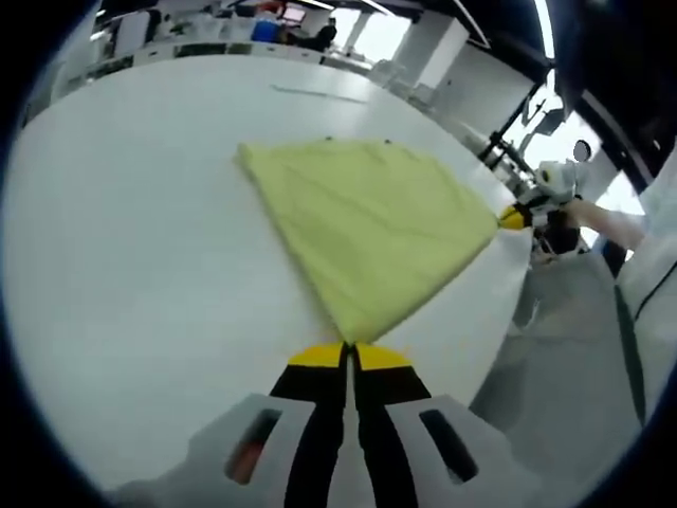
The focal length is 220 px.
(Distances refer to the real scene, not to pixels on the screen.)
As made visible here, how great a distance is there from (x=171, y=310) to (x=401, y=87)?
152.76 inches

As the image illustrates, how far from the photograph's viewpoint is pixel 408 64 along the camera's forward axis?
10.289ft

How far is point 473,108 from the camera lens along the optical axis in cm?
362.4

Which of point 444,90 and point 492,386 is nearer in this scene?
point 492,386

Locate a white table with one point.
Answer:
(128, 275)

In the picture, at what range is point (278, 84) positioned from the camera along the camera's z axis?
1.323 ft

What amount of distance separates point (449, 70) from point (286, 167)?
226.49 inches

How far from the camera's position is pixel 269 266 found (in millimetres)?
142

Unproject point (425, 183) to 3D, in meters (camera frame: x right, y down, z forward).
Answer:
(0.112, -0.094, 0.300)

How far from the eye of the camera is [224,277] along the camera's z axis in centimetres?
12.4

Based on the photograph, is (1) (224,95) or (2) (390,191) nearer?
(2) (390,191)

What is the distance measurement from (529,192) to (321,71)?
858 mm

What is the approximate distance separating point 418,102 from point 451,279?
389.6cm

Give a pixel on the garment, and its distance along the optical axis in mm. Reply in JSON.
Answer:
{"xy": [361, 228], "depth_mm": 186}

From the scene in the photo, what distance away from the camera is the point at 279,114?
0.291 meters

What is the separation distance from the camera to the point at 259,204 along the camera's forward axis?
16.9 centimetres

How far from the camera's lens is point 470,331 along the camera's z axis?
0.176m

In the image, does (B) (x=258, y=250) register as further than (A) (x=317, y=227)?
No

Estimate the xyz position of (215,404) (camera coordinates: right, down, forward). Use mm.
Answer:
(-67, 79, 79)
